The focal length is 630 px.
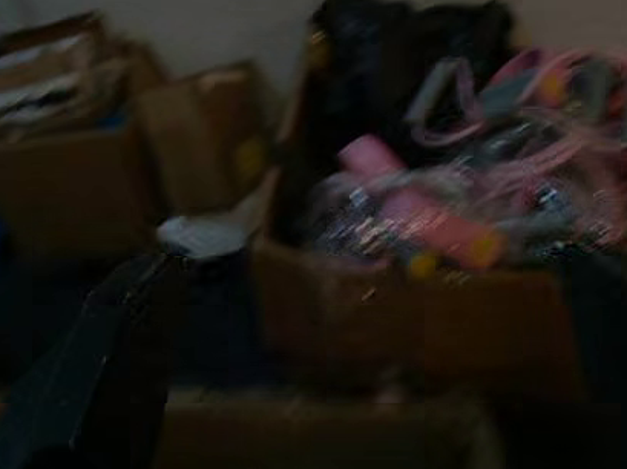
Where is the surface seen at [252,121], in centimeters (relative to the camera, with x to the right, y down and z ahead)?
(-10.1, -18.8, 103.4)

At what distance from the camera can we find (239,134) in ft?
3.32

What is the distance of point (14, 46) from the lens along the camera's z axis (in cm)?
102.3

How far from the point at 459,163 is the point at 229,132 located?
0.39m

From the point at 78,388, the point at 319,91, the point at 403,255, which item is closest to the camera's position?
the point at 78,388

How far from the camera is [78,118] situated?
37.58 inches

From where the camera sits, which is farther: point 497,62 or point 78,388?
point 497,62

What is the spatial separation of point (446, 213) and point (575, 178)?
0.534ft

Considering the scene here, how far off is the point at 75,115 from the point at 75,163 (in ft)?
0.25

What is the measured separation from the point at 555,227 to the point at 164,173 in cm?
60.3

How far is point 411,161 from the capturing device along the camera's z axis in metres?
0.81

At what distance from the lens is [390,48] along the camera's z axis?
0.82 meters

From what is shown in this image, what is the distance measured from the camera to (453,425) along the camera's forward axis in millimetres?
346

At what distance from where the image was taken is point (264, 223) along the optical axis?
29.31 inches

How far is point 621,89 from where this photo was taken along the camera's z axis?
744 mm

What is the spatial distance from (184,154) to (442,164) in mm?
412

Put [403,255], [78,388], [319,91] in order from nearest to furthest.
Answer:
1. [78,388]
2. [403,255]
3. [319,91]

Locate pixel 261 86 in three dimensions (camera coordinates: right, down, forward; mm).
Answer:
(-90, -259, 1081)

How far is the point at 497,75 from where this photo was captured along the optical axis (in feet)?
2.61

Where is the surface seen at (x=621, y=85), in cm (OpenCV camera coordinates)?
(38.1, -18.4, 74.9)

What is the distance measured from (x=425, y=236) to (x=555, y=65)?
10.90 inches

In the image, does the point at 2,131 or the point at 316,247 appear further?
the point at 2,131

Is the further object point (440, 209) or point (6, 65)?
point (6, 65)
